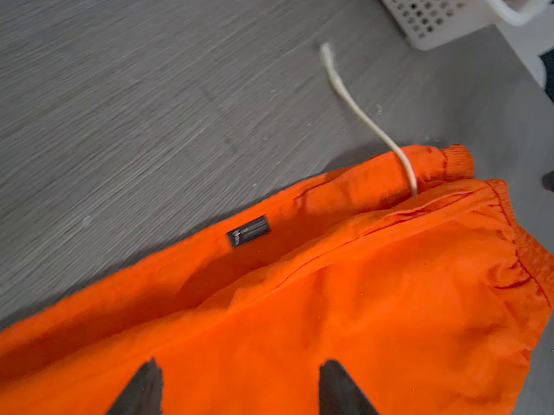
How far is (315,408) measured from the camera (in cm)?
25.6

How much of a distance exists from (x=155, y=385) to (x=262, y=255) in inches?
7.14

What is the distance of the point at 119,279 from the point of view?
0.694 ft

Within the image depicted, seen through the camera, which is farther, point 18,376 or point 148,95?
point 148,95

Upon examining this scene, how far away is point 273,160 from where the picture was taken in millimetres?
299

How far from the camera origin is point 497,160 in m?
0.463

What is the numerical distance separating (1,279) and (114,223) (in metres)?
0.074

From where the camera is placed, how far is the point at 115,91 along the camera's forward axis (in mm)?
241

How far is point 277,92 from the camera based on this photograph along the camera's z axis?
1.043 ft

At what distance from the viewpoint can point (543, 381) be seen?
0.404 m

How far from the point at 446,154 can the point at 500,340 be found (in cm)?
18.1

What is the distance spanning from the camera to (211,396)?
22.6 centimetres

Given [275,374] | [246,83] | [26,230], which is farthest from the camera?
[246,83]

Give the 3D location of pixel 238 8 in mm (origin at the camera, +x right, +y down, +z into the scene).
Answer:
(-41, -188, 318)

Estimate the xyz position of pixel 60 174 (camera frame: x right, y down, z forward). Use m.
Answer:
(-0.153, -0.022, 0.209)

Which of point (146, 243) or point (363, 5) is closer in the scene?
point (146, 243)

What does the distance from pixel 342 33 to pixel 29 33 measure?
1.034ft

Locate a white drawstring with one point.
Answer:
(359,117)
